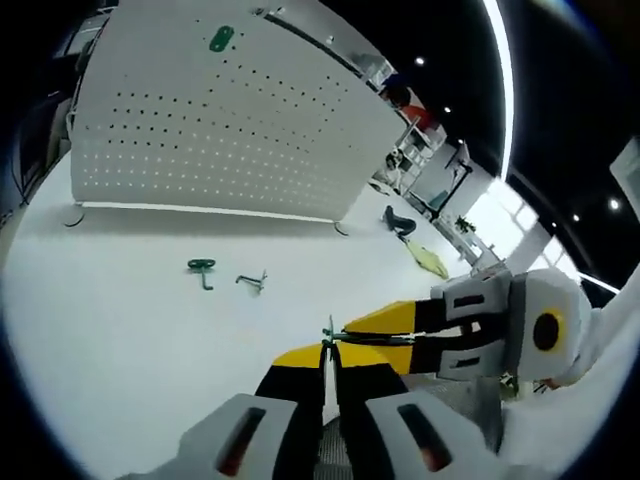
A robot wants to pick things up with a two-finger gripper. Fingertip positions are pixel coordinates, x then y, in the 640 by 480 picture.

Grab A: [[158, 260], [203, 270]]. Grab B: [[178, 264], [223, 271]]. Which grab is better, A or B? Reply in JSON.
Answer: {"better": "B", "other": "finger_hits_object"}

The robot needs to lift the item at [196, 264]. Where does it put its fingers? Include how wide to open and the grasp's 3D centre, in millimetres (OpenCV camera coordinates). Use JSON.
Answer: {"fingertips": [[180, 268], [220, 265]], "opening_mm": 68, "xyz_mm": [-189, 34, 280]}

